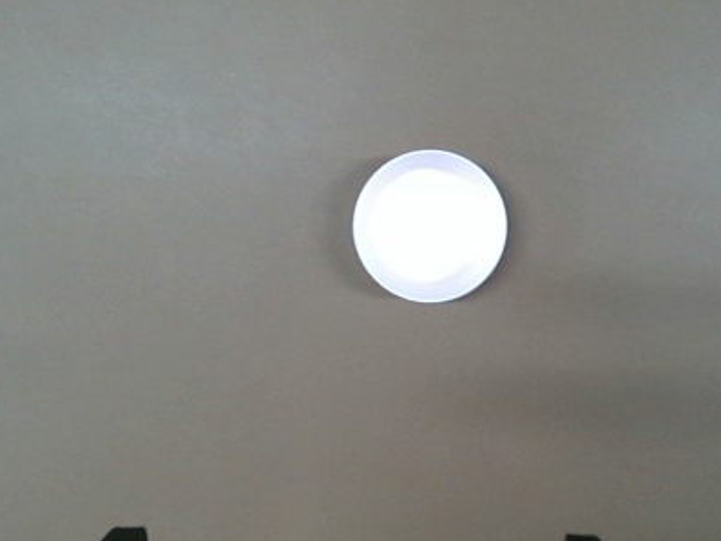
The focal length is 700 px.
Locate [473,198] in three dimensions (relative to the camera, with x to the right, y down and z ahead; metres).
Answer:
(0.094, -0.059, 0.581)

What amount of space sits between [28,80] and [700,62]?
1.821ft

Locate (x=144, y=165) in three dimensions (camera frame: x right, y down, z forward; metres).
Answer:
(-0.181, -0.088, 0.607)

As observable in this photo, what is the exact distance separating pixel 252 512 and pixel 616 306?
1.230 feet

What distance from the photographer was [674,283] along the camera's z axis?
0.588 meters

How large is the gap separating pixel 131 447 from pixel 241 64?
0.350 m

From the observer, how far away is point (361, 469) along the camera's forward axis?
0.625m

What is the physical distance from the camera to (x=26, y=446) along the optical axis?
0.643 meters

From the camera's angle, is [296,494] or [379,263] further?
[296,494]

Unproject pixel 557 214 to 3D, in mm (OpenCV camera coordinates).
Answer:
(167, -47, 589)

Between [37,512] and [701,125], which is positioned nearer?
[701,125]

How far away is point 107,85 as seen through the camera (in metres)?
0.602

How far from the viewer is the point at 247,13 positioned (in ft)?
1.928

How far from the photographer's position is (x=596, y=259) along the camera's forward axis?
0.591 metres

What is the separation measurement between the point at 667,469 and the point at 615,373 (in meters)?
0.103

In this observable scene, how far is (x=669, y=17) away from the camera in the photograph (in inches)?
22.24

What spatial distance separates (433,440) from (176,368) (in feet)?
0.777

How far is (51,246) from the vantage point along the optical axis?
620 mm

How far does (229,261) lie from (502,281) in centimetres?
23.5

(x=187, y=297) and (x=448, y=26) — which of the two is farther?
(x=187, y=297)

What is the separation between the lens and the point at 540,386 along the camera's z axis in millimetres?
606
